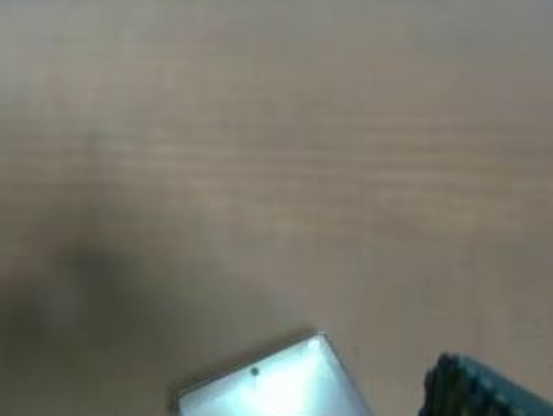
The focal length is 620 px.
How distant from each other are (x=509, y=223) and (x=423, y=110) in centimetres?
8.3

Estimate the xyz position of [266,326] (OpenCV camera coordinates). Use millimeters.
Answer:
(-6, 56, 301)

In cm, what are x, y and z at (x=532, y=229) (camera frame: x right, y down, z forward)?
(13.7, 1.1, 37.3)

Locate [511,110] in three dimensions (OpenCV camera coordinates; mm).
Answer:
(144, -62, 421)

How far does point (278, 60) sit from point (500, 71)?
0.151m

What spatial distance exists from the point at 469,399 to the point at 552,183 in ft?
1.093

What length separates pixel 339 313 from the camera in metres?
0.315

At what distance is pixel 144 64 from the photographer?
0.367 metres

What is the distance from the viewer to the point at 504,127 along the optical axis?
411 millimetres

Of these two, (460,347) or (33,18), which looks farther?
(33,18)

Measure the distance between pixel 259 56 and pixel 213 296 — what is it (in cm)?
16.7

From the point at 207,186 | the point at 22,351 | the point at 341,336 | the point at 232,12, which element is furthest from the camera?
the point at 232,12

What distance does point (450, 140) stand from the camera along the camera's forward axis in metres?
0.394

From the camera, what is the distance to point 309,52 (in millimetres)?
406

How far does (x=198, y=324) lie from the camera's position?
0.292 m

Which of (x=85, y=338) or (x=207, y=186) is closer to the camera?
(x=85, y=338)

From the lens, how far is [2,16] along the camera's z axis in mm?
358

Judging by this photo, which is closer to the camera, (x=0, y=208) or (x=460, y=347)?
(x=0, y=208)

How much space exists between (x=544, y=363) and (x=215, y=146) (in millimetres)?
193

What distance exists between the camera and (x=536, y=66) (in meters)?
0.451

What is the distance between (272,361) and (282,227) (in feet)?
0.249

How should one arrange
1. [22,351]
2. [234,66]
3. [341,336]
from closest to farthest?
[22,351] < [341,336] < [234,66]

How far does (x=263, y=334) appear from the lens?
0.978ft
